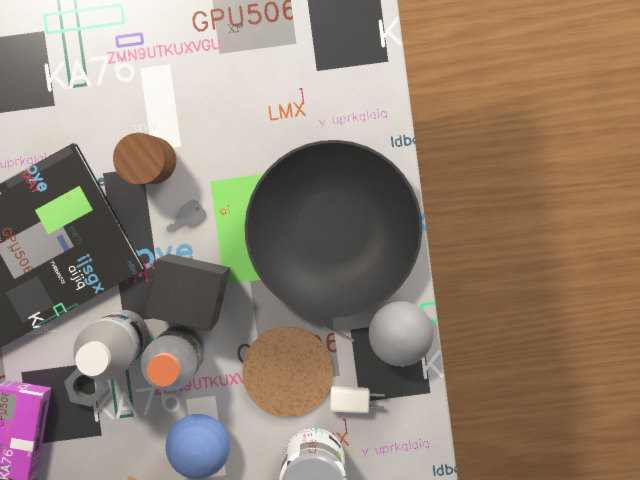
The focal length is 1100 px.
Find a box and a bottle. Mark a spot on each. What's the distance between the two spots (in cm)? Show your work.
Box: pixel (187, 291), depth ≈ 108.1 cm
Bottle: pixel (173, 358), depth ≈ 104.6 cm
Gap across the image ≈ 6.3 cm
Depth gap = 108.1 - 104.6 = 3.5 cm
Straight-line distance = √(gap across the image² + depth gap²) = √(6.3² + 3.5²) = 7.2 cm
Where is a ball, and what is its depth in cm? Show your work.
Pixel: (401, 333)
Opposite edges: (378, 310), (423, 356)
Span in pixels = √((423 - 378)² + (356 - 310)²) = 64 px
Physical span ≈ 6.6 cm
Depth = focal length · physical span / span in pixels = 1100 · 6.6 / 64 = 113.4 cm
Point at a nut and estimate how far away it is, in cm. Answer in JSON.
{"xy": [80, 395], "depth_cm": 115.8}
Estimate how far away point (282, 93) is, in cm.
115.5
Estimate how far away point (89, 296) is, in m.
1.148
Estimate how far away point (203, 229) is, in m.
1.162
